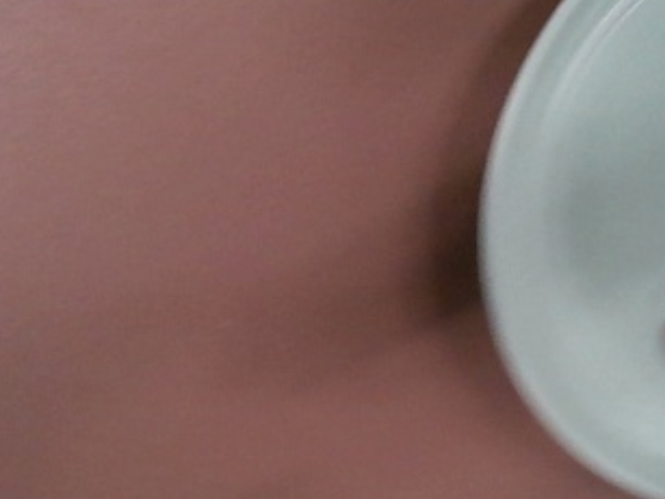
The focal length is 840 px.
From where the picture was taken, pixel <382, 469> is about 11.1 inches away.
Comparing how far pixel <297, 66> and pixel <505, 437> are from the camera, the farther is pixel <505, 437>.
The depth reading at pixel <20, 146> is 9.7 inches.
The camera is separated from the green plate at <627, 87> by 9.3 inches.
